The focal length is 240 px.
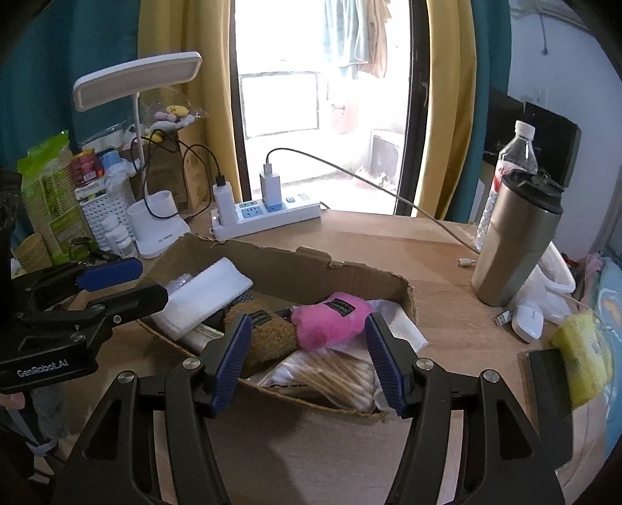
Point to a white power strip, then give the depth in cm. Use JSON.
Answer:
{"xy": [268, 218], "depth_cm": 38.6}

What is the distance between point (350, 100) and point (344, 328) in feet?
5.362

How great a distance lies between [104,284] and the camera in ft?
0.444

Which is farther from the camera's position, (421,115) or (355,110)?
(355,110)

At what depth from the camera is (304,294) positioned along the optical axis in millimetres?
254

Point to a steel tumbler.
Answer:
[517,241]

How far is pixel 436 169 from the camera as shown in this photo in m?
0.767

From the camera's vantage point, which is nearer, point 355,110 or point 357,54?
point 357,54

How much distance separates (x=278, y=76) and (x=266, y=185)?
5.448ft

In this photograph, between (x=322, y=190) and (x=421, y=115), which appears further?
(x=322, y=190)

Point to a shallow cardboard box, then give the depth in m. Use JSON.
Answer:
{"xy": [296, 268], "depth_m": 0.239}

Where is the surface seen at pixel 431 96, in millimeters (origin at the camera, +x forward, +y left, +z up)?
(618, -432, 548)

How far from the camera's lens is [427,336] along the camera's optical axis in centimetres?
22.7

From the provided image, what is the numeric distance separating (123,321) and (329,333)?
0.145 metres

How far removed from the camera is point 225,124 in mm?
459

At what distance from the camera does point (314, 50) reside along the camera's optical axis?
1.227 m

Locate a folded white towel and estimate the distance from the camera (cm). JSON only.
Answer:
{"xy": [206, 299], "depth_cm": 20.6}

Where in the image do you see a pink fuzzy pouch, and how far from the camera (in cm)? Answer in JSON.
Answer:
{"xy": [331, 319], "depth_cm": 18.4}

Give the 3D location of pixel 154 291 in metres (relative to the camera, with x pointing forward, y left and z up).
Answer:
(0.123, 0.093, -0.023)

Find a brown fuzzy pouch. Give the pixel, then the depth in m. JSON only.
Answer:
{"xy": [268, 338], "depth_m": 0.178}

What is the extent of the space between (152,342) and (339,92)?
5.590ft

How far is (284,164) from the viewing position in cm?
204.2

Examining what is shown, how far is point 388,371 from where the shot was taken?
0.258 feet
